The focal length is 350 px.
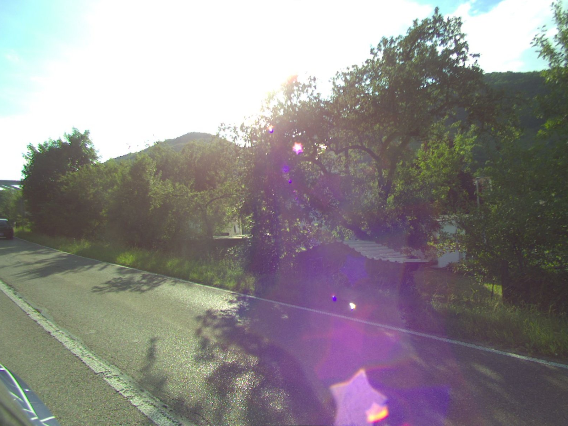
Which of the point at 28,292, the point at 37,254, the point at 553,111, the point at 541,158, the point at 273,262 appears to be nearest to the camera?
the point at 553,111

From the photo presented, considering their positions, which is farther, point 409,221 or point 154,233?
point 154,233

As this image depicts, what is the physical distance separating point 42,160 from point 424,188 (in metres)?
28.9

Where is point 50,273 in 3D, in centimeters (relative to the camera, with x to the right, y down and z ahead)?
(-638, 160, 1001)

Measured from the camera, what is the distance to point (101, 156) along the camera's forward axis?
3293cm

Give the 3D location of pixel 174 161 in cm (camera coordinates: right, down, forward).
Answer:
(-725, -335, 2399)

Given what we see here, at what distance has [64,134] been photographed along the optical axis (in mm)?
31133

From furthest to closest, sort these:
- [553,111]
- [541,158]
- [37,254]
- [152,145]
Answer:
1. [152,145]
2. [37,254]
3. [541,158]
4. [553,111]

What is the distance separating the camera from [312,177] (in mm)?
10228

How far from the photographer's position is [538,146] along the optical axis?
21.2 feet

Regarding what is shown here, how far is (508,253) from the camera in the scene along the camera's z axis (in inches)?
265

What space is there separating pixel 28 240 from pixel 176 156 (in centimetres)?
1170

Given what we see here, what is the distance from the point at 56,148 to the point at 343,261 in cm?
3063

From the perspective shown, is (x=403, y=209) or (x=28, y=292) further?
(x=403, y=209)

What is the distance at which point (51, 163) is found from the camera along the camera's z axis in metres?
28.5

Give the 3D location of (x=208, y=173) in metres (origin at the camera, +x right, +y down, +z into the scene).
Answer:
(-4.59, -2.36, 21.90)

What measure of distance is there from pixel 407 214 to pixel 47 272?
10676 millimetres

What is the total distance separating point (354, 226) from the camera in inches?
446

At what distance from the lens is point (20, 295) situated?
7.07 meters

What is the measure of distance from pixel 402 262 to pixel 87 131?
106 feet

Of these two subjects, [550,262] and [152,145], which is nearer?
[550,262]

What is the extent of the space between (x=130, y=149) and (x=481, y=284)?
72.6ft

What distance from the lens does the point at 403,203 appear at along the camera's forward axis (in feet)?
38.0
